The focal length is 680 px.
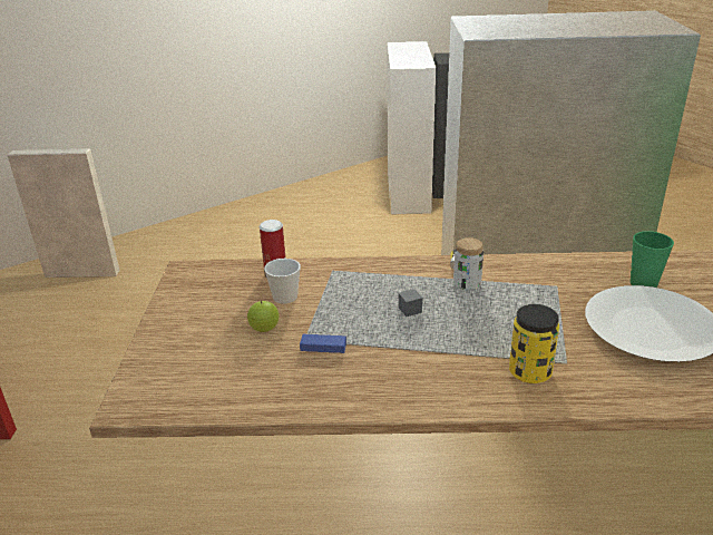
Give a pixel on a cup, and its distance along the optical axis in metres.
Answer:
(285,284), 1.462 metres

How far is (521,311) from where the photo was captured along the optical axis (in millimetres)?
1216

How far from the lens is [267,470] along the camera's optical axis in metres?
2.14

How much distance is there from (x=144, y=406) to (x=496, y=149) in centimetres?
164.0

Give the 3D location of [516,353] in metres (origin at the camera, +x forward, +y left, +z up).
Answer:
(1.228, -0.287, -0.155)

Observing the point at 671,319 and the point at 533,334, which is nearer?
the point at 533,334

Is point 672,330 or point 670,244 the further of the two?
point 670,244

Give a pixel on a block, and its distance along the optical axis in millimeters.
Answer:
(323,343), 1332 millimeters

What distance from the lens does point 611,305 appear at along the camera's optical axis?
143.6cm

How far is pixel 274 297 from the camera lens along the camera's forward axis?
1494mm

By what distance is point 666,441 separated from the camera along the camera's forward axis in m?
2.20

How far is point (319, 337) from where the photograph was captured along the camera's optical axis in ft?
4.43

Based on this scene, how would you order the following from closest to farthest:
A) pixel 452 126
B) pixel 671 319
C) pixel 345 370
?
pixel 345 370
pixel 671 319
pixel 452 126

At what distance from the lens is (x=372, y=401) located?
1.22 metres

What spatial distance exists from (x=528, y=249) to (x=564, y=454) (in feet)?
2.68

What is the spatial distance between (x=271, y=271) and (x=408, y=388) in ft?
1.43

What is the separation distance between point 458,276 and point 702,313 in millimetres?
498

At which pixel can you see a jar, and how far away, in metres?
[468,263], 1.474 metres

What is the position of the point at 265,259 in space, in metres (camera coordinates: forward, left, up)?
(1.553, 0.206, 0.019)

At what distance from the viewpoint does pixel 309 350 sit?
1.34 m
